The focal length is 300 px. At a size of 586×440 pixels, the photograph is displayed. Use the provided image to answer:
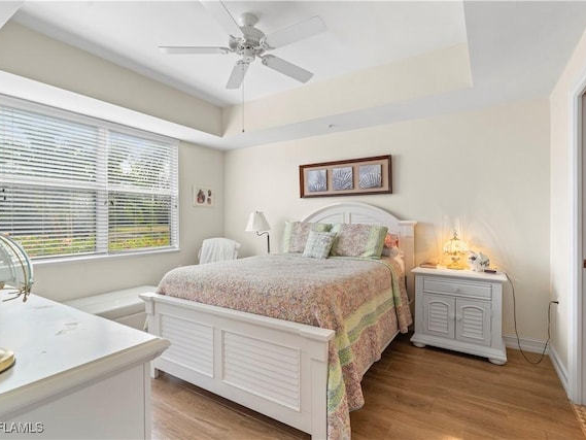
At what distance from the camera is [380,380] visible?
2.25 m

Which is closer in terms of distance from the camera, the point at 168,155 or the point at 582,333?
the point at 582,333

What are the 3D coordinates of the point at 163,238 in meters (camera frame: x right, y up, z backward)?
(-1.67, -0.24, -3.95)

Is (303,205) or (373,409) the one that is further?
(303,205)

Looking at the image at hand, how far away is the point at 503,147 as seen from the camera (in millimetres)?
2816

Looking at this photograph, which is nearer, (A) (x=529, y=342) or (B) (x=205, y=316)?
(B) (x=205, y=316)

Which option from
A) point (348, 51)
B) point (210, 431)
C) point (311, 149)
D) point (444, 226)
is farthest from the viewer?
point (311, 149)

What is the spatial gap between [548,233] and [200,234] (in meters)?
4.01

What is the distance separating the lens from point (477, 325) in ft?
8.35

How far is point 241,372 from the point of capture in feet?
6.18

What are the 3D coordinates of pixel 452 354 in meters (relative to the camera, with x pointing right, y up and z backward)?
(1.42, -1.20, -2.64)

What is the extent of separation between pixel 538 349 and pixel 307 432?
7.73 ft

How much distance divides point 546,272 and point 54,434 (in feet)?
11.2

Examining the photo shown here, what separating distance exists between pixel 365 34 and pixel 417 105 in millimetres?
885

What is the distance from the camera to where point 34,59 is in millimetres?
2357

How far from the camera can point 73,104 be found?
2841 mm

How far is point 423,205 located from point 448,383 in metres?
1.71

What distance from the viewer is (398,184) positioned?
334cm

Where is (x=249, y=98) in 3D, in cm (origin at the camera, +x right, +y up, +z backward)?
(-51, 146, -363)

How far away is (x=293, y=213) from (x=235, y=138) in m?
1.25

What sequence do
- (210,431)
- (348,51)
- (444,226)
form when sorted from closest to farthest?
(210,431), (348,51), (444,226)

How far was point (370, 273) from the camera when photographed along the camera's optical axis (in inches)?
92.0

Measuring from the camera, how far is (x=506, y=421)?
1763 mm
